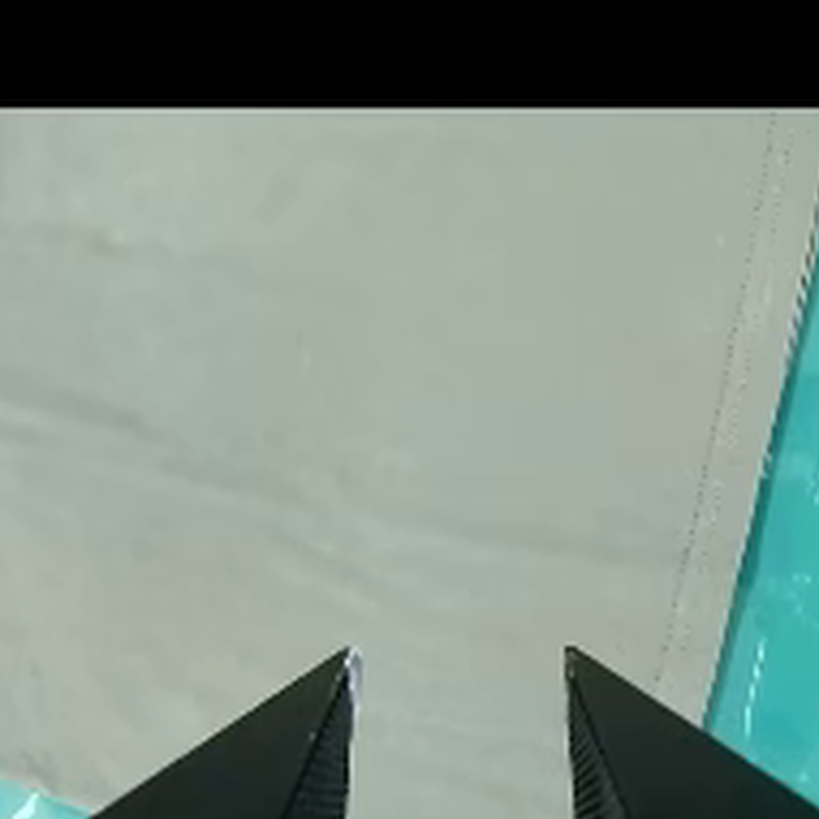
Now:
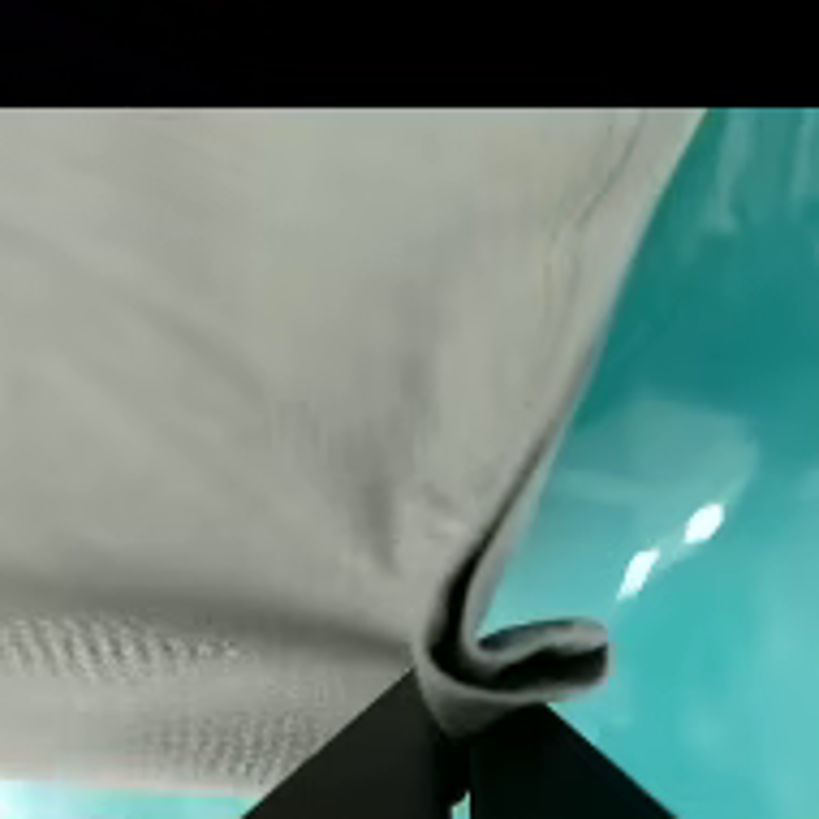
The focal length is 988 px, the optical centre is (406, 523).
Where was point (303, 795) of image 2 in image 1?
on the gripper
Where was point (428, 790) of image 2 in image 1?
on the gripper
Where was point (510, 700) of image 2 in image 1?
on the gripper
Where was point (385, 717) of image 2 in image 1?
on the gripper
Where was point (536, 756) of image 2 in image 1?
on the gripper
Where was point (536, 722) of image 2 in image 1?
on the gripper
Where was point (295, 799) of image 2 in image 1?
on the gripper
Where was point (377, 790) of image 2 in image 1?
on the gripper
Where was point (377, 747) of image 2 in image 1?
on the gripper
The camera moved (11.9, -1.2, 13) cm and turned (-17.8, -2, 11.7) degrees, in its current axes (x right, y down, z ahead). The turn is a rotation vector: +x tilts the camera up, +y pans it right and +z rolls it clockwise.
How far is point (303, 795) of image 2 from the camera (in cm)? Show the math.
Same point in image 1: it moves with the camera, so can't triangulate
Estimated depth ≈ 11.2 cm
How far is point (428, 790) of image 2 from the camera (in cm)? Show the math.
Same point in image 1: it moves with the camera, so can't triangulate
Estimated depth ≈ 11.6 cm
